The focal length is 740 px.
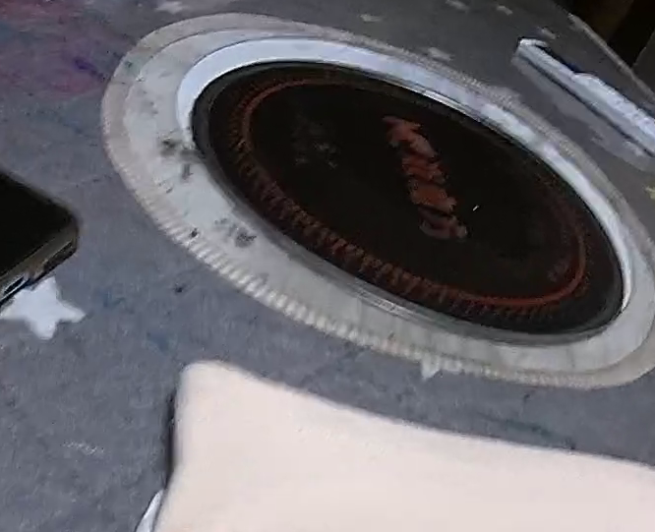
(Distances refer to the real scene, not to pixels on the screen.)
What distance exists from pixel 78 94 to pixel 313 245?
0.442 feet

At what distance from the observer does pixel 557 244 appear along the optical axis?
37.3 cm

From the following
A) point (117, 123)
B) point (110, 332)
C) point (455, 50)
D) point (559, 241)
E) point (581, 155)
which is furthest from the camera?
point (455, 50)

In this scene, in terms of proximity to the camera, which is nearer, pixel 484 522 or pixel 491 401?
pixel 484 522

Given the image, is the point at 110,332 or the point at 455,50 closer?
the point at 110,332

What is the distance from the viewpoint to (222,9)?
1.524ft

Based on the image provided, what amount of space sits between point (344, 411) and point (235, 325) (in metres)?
0.049

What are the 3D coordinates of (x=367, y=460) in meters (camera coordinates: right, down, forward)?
(0.011, 0.054, 0.200)

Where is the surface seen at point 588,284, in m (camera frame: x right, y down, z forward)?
(0.131, 0.007, 0.352)

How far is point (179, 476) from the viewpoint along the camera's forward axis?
178 mm

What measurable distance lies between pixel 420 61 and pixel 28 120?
0.300m

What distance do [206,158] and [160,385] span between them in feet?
0.448

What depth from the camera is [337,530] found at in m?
0.179

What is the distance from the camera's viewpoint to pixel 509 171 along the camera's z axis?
42.3cm

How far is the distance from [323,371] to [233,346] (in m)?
0.030

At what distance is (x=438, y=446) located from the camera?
215 mm

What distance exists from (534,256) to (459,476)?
173 millimetres

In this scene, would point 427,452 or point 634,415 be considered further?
point 634,415

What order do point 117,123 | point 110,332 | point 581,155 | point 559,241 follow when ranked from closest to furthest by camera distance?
point 110,332, point 117,123, point 559,241, point 581,155

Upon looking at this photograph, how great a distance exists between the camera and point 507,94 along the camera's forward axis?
0.522 m

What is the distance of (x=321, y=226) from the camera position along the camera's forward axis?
0.306 m

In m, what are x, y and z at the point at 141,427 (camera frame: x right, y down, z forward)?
(-0.052, 0.044, 0.194)

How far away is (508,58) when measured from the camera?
603 mm
